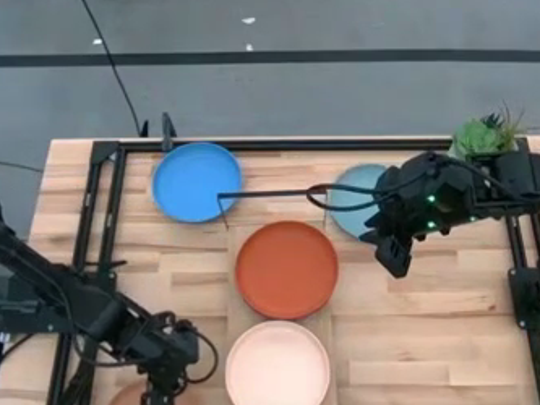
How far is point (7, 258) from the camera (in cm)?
68.5
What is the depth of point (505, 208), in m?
0.620
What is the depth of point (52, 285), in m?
0.714
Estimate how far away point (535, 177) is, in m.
0.620
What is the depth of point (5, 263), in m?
0.684
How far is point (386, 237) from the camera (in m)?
0.708
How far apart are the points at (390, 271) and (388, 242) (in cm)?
4.2
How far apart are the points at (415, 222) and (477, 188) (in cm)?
11.2
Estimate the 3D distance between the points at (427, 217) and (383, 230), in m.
0.069
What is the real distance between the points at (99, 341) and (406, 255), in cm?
45.2
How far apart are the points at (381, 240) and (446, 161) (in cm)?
15.3
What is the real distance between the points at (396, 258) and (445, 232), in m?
0.081
